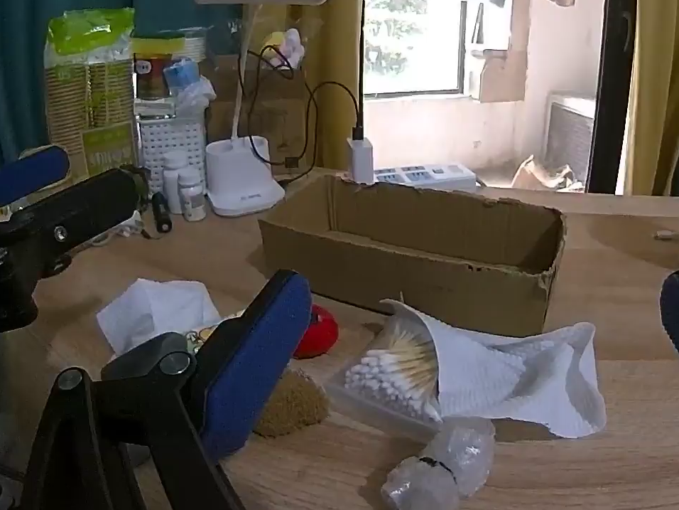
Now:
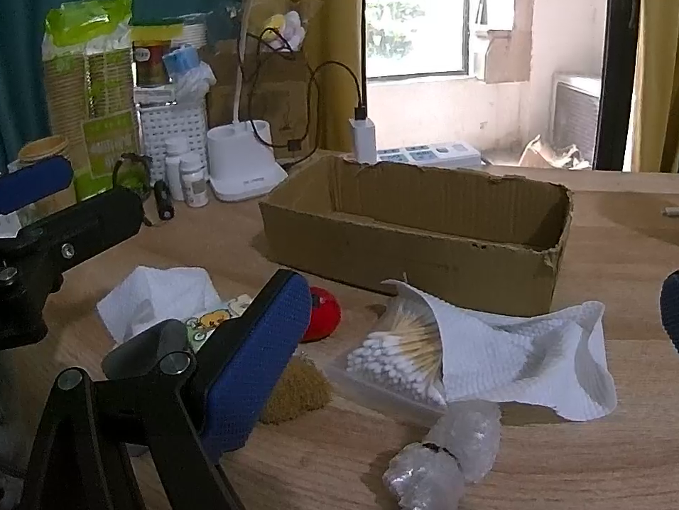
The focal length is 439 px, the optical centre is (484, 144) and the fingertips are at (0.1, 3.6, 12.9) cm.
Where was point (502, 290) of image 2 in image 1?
[496, 311]
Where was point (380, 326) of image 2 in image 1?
[377, 344]
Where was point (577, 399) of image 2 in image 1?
[567, 417]
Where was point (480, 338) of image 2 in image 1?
[474, 357]
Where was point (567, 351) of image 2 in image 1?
[558, 370]
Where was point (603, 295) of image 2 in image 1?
[594, 317]
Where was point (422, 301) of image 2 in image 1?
[419, 320]
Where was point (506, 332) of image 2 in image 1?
[499, 352]
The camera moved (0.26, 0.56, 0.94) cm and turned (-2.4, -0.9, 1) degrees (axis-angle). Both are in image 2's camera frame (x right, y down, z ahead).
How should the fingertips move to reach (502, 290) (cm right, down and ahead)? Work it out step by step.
Match in image 1: (496, 311)
Lens distortion: small
With the camera's turn undone = (496, 311) rotated by (2.4, 0.9, -1) degrees = (505, 290)
Shift in x = 505 - 502 = 3 px, too small to triangulate
Depth by eye ≈ 30.4 cm
Right of the camera ≈ 1.3 cm
Down from the camera ≈ 10.5 cm
From the fingertips = (right, down, depth) - fingertips = (1.3, 10.5, 30.4) - (0.1, 3.6, 12.9) = (1.2, 6.9, 17.5) cm
Would closing now pinch that exact spot? no
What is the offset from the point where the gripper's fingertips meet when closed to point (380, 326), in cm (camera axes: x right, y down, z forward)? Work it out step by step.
Match in image 1: (377, 344)
Lens distortion: too large to triangulate
Depth by eye ≈ 26.8 cm
Right of the camera ≈ -6.9 cm
Down from the camera ≈ 12.1 cm
From the fingertips = (right, down, depth) - fingertips = (-6.9, 12.1, 26.8) - (0.1, 3.6, 12.9) = (-7.0, 8.5, 13.9) cm
Would closing now pinch that exact spot? no
